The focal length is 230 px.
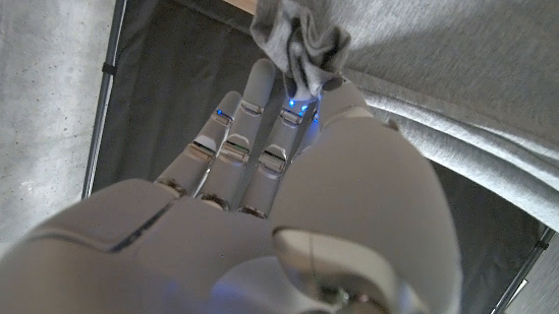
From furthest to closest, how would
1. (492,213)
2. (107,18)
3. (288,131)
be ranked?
(492,213)
(107,18)
(288,131)

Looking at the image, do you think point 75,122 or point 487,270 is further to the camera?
point 487,270

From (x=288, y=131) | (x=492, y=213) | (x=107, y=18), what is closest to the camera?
(x=288, y=131)

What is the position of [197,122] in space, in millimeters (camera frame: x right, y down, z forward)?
(-248, -96, 661)

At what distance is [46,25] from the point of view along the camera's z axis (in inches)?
19.83

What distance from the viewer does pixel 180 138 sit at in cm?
66.9

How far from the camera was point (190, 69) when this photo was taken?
62.4 centimetres

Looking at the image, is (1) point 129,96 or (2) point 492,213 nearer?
(1) point 129,96

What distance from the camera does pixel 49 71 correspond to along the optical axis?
0.55m

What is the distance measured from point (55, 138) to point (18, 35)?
28.3cm

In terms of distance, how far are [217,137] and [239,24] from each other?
58.5cm

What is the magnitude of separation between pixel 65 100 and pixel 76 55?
124mm

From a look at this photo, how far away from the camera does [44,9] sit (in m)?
0.49

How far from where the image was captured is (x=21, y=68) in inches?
18.95

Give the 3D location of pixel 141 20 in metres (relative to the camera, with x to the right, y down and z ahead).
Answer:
(-0.373, -0.339, 0.586)

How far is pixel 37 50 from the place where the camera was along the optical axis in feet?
1.64

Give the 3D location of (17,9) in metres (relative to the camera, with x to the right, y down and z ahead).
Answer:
(-0.539, -0.281, 0.437)

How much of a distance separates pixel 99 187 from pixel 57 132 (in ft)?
0.61

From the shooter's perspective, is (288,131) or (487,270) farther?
(487,270)

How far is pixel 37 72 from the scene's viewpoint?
51.8 cm

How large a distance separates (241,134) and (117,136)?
705mm

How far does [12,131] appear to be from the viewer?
509 millimetres

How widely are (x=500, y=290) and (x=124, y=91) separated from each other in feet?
4.89
